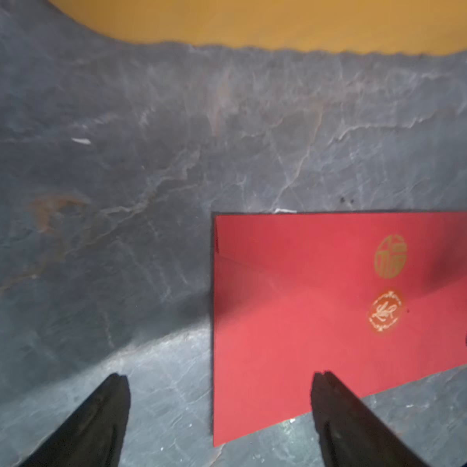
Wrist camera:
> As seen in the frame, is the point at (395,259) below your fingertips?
no
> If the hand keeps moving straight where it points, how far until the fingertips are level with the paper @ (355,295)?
2.3 inches
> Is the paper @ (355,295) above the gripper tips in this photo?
yes
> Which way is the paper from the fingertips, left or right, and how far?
right: 3.1 inches
